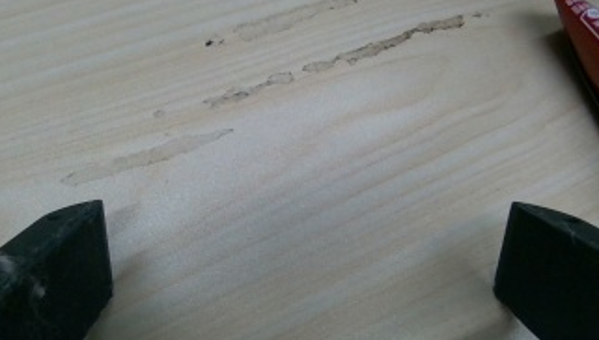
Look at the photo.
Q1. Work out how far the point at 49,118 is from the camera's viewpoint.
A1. 4.5 in

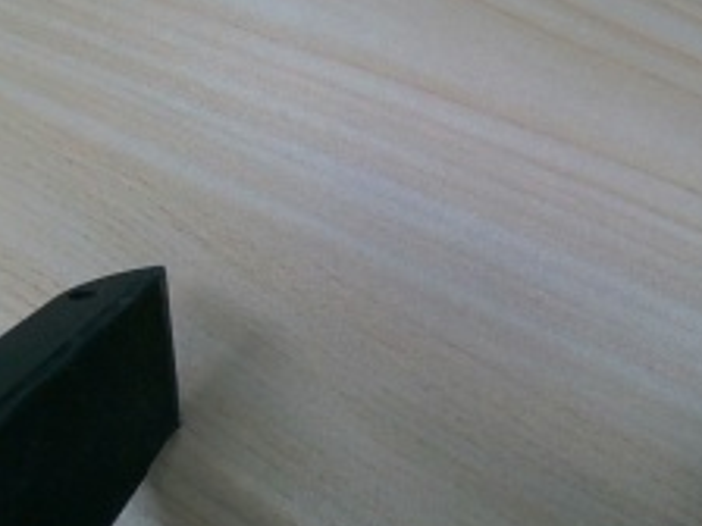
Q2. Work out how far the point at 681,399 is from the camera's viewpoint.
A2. 4.6 in

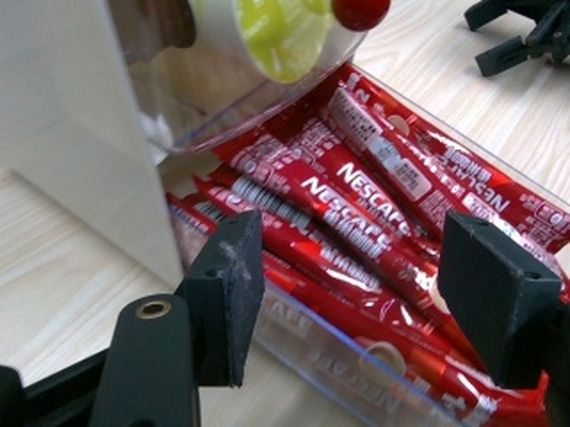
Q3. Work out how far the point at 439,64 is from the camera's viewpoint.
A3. 14.0 in

